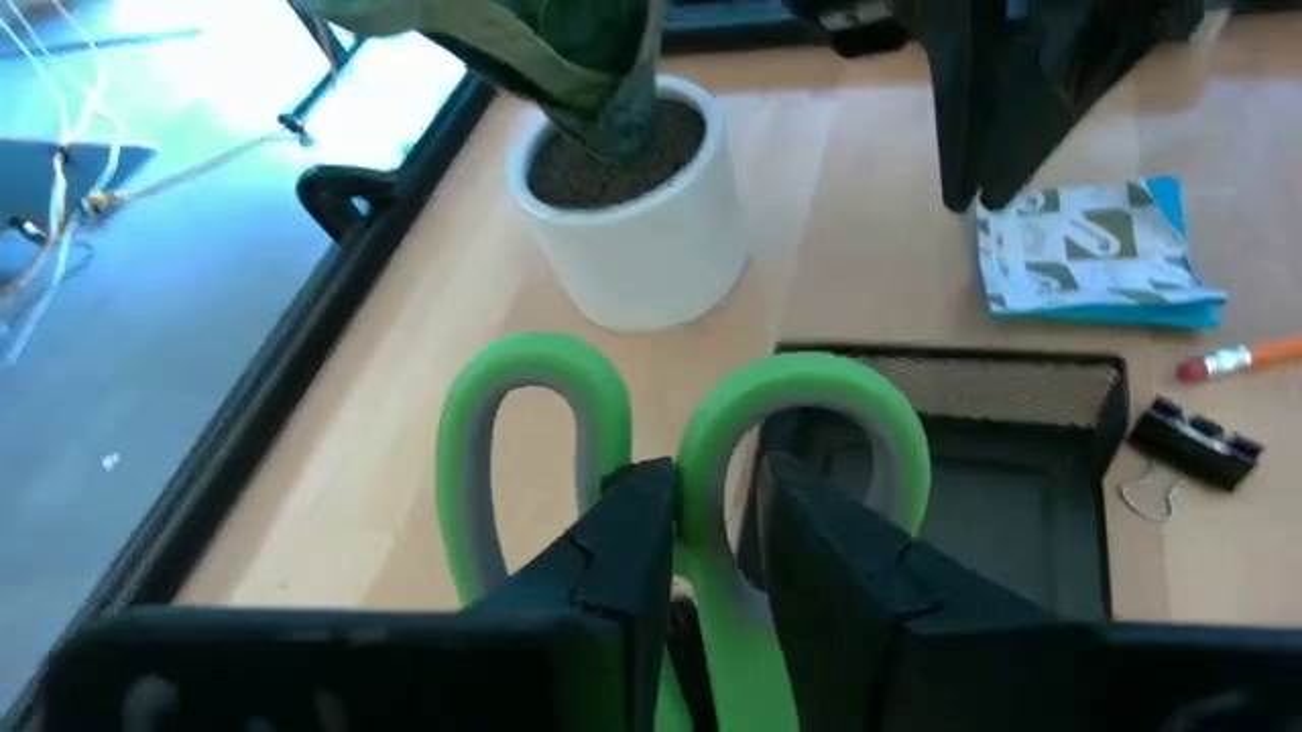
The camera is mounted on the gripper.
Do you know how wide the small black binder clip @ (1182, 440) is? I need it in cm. 2.0 centimeters
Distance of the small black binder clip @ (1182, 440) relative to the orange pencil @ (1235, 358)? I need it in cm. 4.4 centimeters
